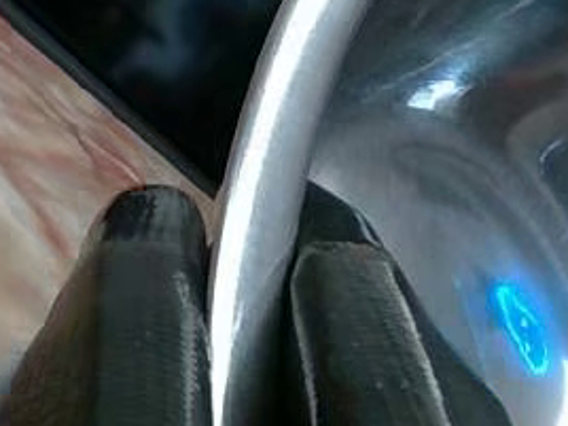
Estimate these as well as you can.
**Question:** Depth ordering question: the point at (386, 391) in front of the point at (369, 157) relative to the camera?
(a) Yes (b) No
**Answer:** a

**Question:** What's the camera's distance to the point at (87, 263)?
(a) 7.5 cm (b) 4.1 cm
**Answer:** a

**Question:** What's the camera's distance to the point at (22, 291)?
(a) 29.0 cm (b) 44.6 cm (c) 105.1 cm (d) 68.4 cm
**Answer:** b

